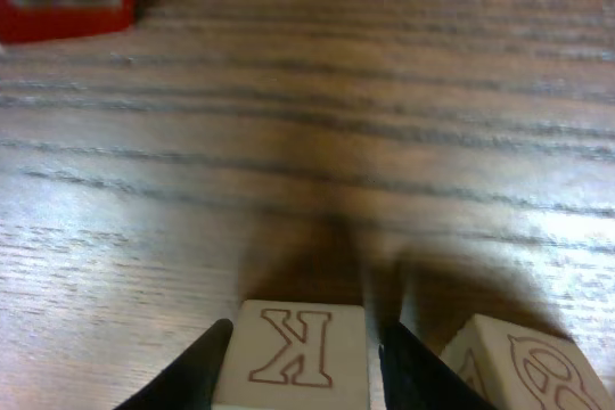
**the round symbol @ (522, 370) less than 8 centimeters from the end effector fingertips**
yes

